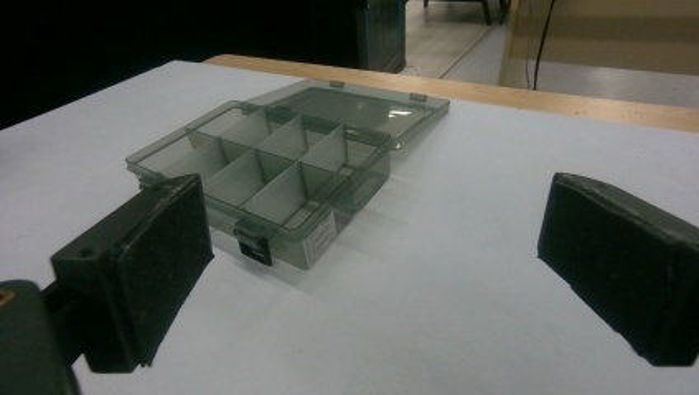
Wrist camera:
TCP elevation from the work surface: 11.3 cm
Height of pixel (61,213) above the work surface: 0.0 cm
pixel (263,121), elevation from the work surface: 3.0 cm
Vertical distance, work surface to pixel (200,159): 3.1 cm
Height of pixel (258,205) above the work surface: 3.2 cm
